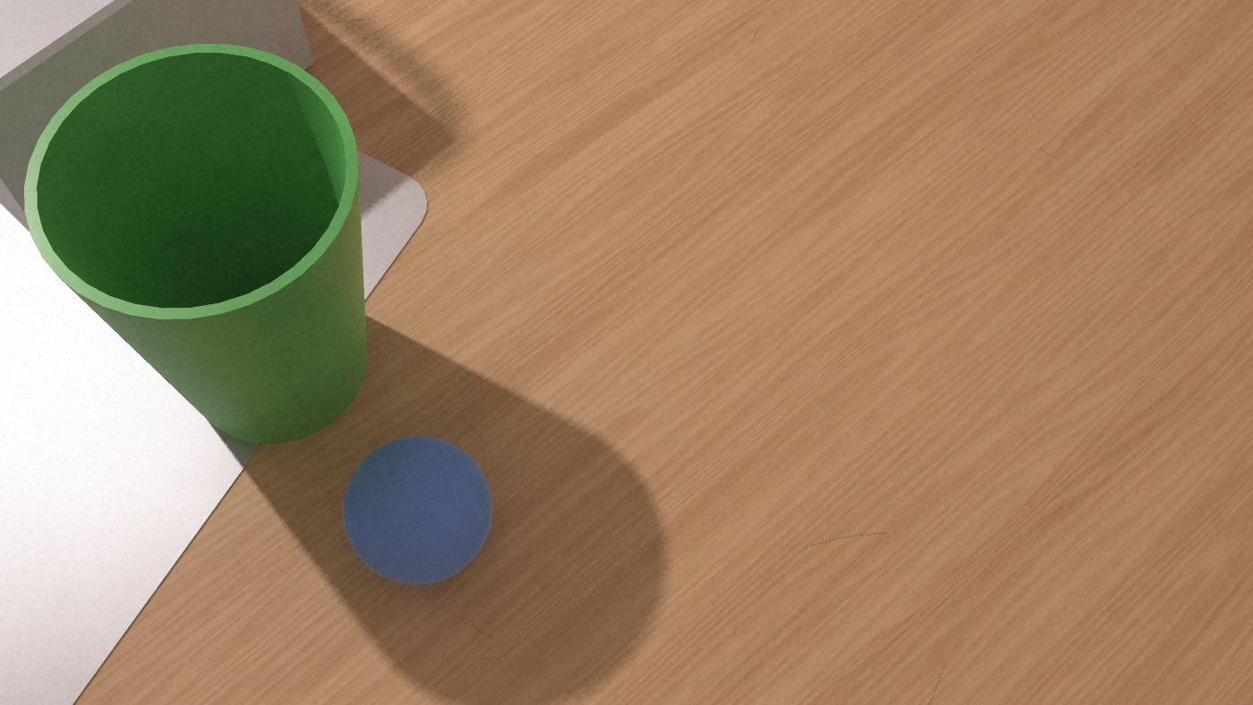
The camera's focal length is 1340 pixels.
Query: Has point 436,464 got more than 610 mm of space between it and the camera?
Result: no
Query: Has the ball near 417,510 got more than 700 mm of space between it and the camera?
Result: no
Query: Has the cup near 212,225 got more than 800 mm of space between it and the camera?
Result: no
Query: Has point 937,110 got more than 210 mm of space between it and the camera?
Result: yes
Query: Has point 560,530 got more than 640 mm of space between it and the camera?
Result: no
